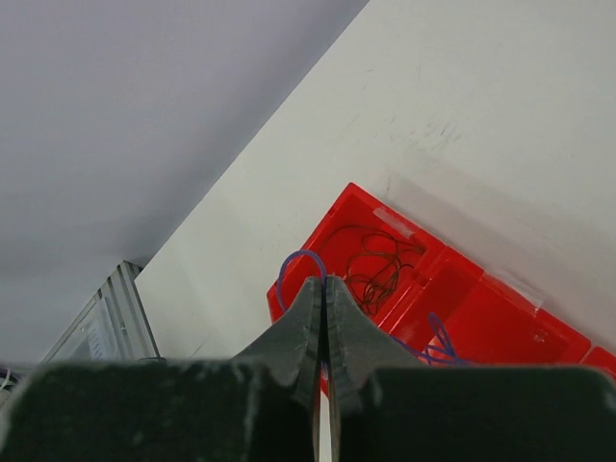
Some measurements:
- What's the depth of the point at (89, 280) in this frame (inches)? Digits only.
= 28.7
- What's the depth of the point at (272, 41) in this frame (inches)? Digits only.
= 24.9
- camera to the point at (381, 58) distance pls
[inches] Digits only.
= 21.9
